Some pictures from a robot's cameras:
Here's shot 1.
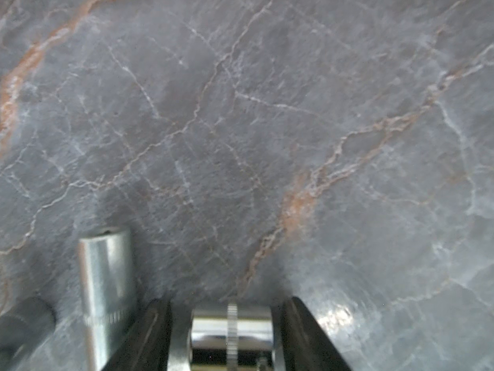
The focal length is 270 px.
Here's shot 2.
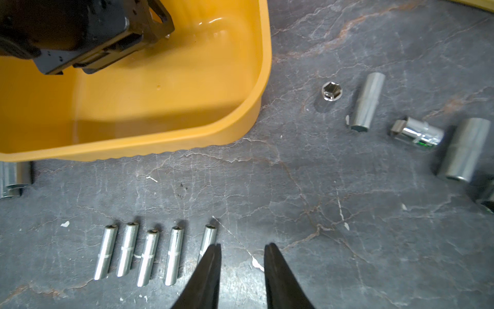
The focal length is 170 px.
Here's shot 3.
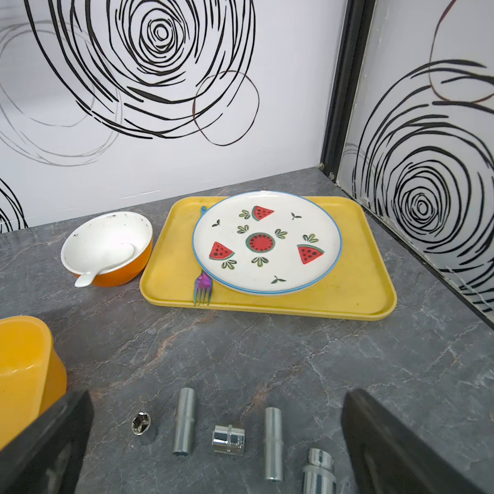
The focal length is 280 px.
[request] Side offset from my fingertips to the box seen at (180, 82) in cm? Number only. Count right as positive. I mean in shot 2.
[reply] -7.1
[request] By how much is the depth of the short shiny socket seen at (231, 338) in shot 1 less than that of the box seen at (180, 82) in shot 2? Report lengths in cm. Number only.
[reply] 11.1
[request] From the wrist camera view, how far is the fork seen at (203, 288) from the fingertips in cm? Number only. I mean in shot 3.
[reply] 25.9
